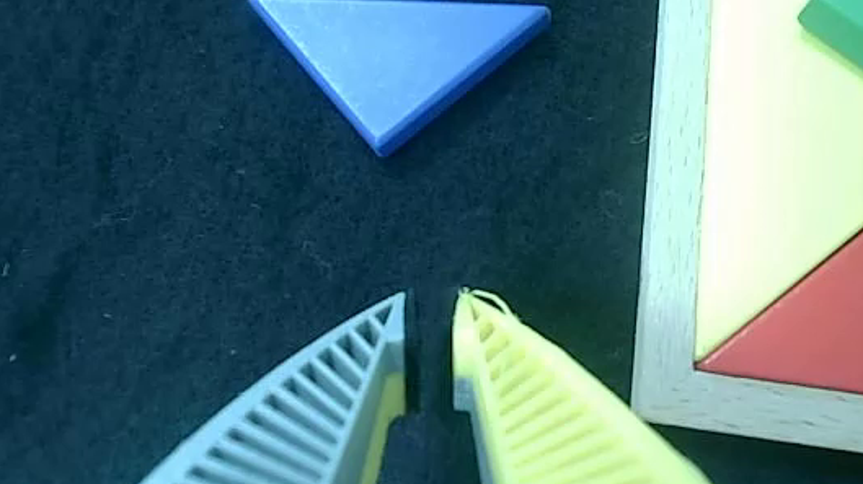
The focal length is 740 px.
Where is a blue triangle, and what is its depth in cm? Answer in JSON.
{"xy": [392, 61], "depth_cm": 15.4}
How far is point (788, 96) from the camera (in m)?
0.150
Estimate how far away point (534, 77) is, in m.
0.159
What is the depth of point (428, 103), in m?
0.152
